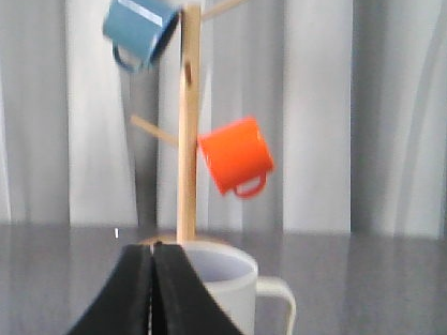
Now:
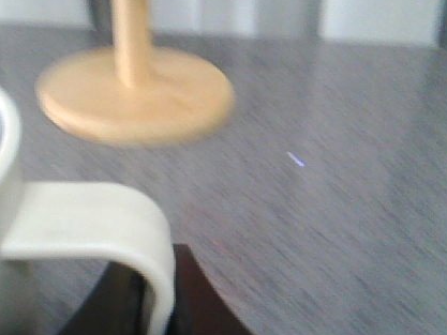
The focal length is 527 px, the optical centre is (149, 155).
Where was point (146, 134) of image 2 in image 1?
hidden
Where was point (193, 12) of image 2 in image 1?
[204, 215]
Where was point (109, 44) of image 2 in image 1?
[156, 235]
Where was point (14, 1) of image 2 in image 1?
[88, 211]
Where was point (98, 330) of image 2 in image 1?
on the gripper
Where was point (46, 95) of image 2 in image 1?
hidden
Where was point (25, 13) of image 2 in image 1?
[94, 218]
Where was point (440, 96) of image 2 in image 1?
[356, 258]
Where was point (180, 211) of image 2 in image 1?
hidden
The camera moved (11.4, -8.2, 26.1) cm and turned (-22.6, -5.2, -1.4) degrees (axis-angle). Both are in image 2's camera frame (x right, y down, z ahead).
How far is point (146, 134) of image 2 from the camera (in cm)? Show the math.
Match in image 1: hidden, so can't triangulate
Depth by eye: about 31.7 cm
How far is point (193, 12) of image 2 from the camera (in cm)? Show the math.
Match in image 1: (204, 215)
Lens distortion: small
Without the rotation = (204, 215) rotated by (22.6, 5.2, 1.4) degrees = (257, 4)
Parallax in x = 257 - 193 = 64 px
Pixels from centre = 257 - 149 = 108 px
Depth = (focal length * move right - pixels from centre * move ahead) / parallax = (527 * 11.4 - 108 * 26.1) / 64 = (6007.8 - 2818.8) / 64 = 3189 / 64 = 49.8 cm
